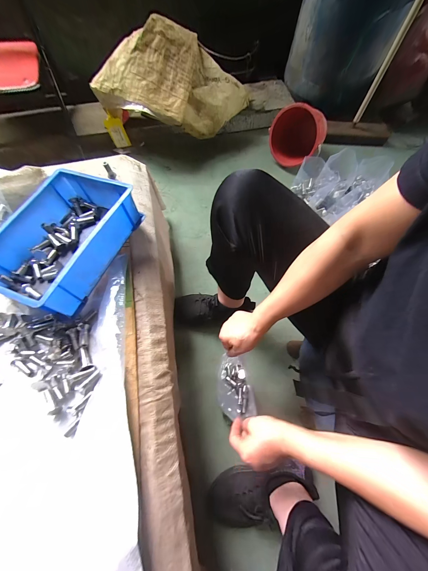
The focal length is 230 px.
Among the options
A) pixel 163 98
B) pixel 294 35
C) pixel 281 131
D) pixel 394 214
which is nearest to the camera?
pixel 394 214

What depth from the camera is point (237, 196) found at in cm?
34.5

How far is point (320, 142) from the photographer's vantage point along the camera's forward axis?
968 millimetres

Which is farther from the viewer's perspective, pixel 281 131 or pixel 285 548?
pixel 281 131

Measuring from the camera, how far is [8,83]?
2.368 feet

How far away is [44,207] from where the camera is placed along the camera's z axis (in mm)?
417

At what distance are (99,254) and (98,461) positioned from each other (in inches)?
11.57

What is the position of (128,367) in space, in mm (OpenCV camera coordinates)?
(-133, 126, 355)

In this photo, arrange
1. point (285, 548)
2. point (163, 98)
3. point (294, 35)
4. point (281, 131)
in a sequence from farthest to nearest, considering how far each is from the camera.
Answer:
point (294, 35)
point (281, 131)
point (163, 98)
point (285, 548)

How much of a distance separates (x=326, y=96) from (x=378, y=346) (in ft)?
3.984

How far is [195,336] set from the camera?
2.214 feet

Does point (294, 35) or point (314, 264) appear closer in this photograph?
point (314, 264)

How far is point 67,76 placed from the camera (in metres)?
0.999

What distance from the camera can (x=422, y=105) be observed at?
1.346 metres

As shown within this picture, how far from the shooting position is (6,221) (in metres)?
0.396

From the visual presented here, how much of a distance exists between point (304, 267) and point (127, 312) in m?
0.293

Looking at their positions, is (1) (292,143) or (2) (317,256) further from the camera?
(1) (292,143)

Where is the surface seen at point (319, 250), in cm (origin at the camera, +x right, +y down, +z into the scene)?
(14.7, -4.9, 32.0)

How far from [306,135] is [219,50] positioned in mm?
443

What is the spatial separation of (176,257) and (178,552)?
63.0 cm

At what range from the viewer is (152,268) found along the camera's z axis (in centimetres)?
45.1

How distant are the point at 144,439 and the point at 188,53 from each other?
103.9 centimetres

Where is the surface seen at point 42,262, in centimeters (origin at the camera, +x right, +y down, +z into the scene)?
(-30.3, -4.0, 40.4)
